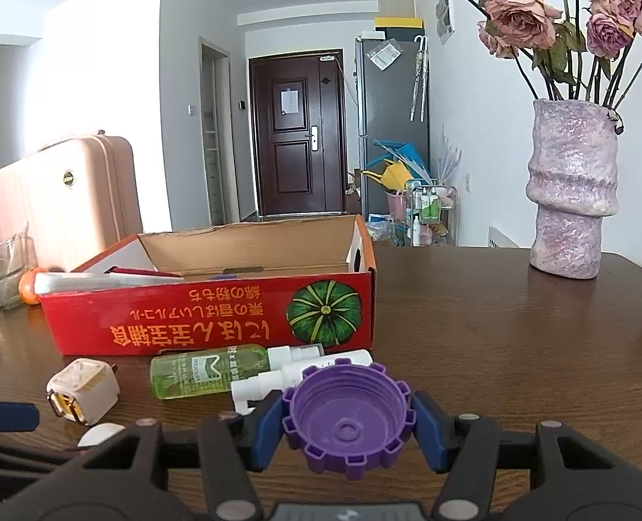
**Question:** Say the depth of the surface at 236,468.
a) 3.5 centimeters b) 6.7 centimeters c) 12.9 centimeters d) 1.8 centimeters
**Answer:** b)

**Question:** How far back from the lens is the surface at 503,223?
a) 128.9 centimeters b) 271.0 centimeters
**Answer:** a)

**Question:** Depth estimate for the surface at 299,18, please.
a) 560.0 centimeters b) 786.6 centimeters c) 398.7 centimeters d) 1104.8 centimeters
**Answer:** c)

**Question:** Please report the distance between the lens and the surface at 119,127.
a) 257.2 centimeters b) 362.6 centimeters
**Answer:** a)

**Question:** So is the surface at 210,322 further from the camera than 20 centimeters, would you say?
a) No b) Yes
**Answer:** b)

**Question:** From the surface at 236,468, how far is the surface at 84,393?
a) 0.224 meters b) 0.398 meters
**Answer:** a)

